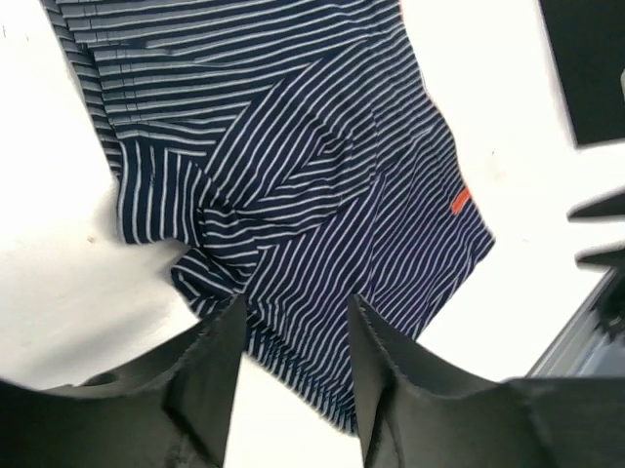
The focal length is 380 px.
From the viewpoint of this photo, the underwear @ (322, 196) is 262 millimetres away.
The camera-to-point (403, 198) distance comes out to 305 millimetres.
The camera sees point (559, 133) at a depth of 447 millimetres.
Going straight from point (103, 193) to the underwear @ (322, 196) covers 132 millimetres.
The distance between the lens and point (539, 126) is 421 millimetres.
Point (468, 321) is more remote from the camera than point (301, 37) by 109 millimetres.
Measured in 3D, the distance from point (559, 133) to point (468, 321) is 264 millimetres.
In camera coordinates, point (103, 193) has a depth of 192 millimetres.
